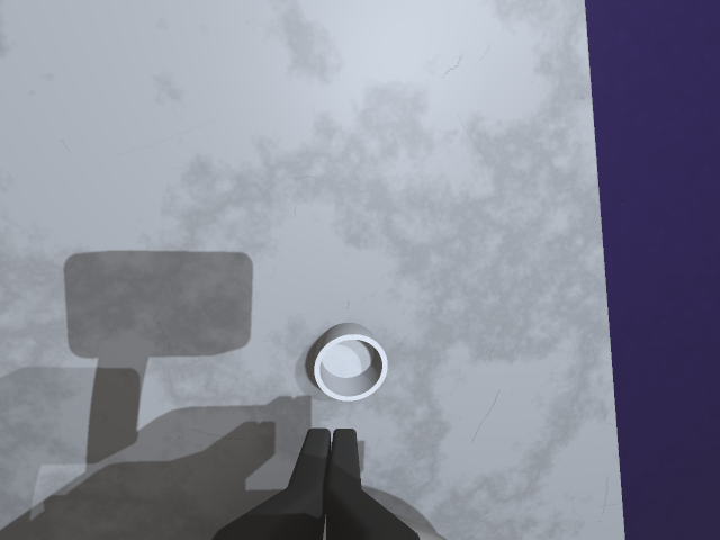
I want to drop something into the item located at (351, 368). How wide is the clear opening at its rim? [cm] 2.7
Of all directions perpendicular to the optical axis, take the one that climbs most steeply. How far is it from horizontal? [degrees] 17
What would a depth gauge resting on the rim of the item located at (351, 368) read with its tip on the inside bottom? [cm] 1.4
